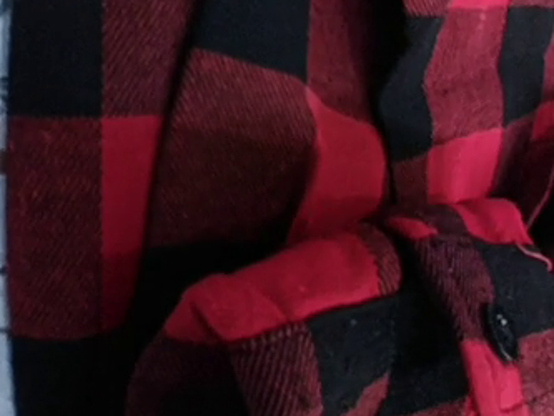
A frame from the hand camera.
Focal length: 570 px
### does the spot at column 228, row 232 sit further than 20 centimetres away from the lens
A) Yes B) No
B

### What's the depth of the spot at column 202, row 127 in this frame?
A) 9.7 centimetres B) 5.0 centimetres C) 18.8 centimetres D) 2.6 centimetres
A

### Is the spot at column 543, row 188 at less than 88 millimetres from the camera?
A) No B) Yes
A

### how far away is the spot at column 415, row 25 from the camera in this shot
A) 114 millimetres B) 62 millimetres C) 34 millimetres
A

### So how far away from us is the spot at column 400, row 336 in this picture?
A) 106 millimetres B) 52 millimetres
A

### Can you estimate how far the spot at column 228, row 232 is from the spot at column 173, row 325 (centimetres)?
2.3 centimetres.

